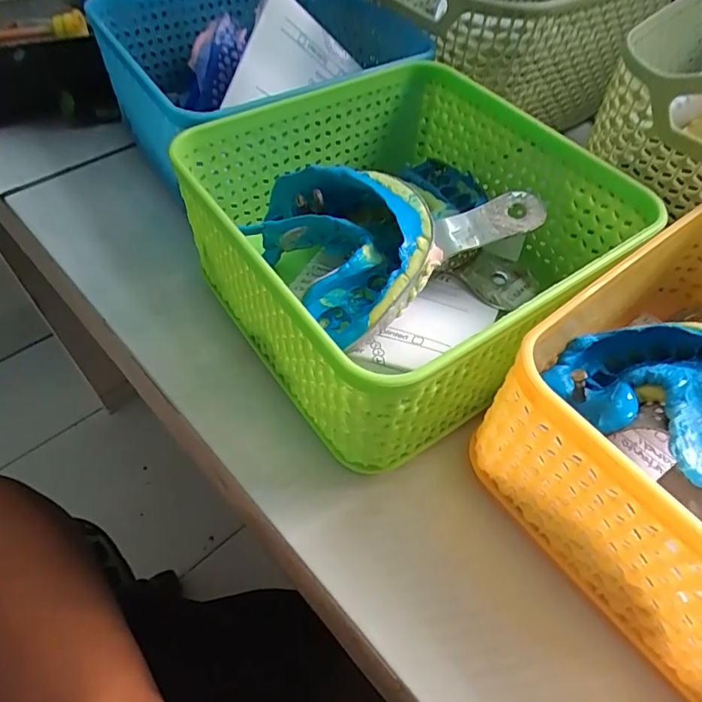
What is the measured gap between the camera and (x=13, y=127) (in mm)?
281

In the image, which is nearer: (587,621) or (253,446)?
(587,621)

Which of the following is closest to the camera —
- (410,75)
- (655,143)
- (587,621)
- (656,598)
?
(656,598)

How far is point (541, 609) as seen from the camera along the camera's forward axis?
0.15m

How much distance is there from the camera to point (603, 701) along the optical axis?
5.42 inches

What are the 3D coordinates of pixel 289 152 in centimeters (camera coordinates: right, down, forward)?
(-2.6, -8.4, 21.0)

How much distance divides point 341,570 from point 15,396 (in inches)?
47.31

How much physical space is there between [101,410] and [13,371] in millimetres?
213

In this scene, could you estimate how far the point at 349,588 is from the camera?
154mm

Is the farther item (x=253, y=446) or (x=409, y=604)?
(x=253, y=446)

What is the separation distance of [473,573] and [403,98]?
198mm

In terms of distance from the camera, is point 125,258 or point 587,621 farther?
point 125,258

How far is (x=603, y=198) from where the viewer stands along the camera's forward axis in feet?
0.60

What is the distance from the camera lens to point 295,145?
0.21m

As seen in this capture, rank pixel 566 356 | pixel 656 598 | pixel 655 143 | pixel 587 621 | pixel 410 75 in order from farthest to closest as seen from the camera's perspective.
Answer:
pixel 410 75 > pixel 655 143 > pixel 566 356 > pixel 587 621 > pixel 656 598

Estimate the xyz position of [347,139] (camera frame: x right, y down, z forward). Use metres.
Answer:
(-0.002, -0.095, 0.222)

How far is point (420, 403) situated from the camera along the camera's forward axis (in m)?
0.14

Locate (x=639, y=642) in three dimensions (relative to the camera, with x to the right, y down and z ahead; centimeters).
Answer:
(8.1, 8.2, 13.9)

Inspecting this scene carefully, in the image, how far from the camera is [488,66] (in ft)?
0.75

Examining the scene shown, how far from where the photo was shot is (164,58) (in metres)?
0.29

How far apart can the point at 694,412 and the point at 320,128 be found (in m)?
0.17

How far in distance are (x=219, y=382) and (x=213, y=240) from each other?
0.182ft

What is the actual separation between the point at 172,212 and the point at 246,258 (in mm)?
127
